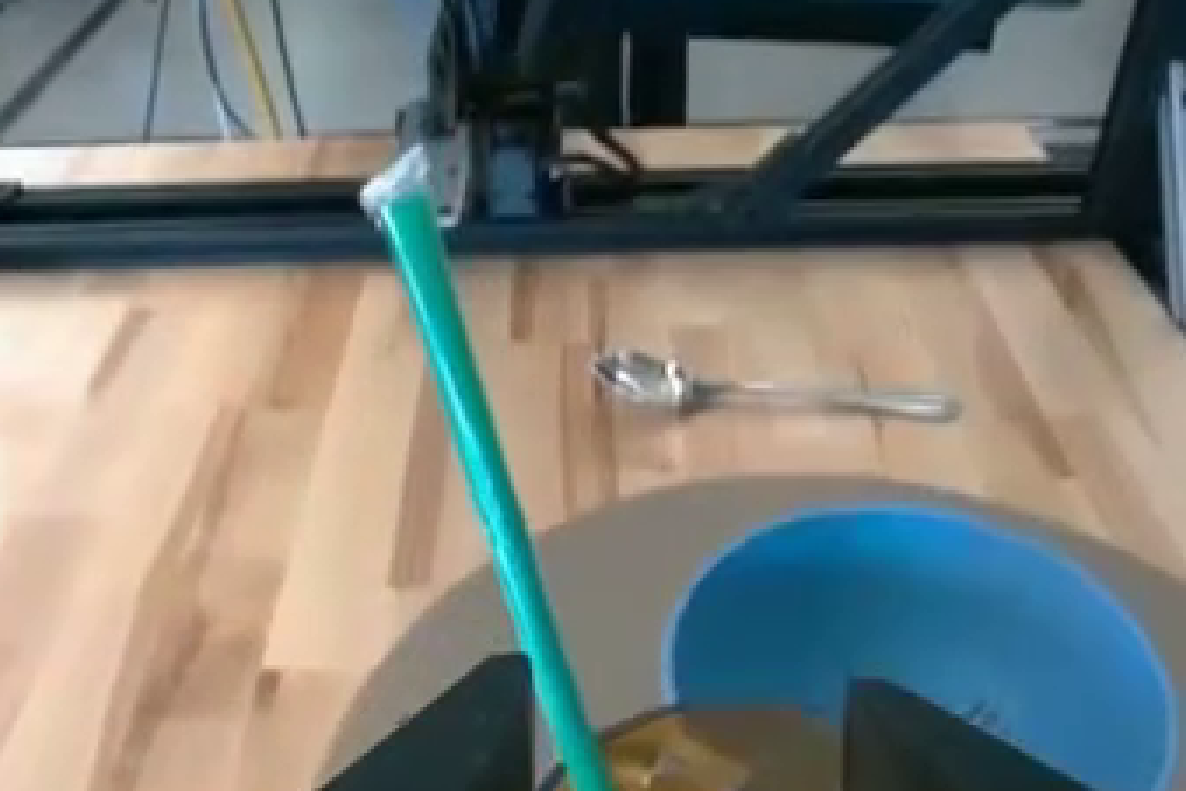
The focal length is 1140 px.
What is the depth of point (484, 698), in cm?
9.8
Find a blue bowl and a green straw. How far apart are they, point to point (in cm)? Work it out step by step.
Blue bowl: at (907, 596), depth ≈ 40.3 cm
Green straw: at (404, 204), depth ≈ 16.6 cm
Offset across the image ≈ 15.8 cm
Depth offset = 40.3 - 16.6 = 23.7 cm
Straight-line distance = sqrt(offset across the image^2 + depth offset^2) = sqrt(15.8^2 + 23.7^2) = 28.5 cm
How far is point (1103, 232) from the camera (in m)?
0.675
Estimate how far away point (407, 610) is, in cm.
46.4
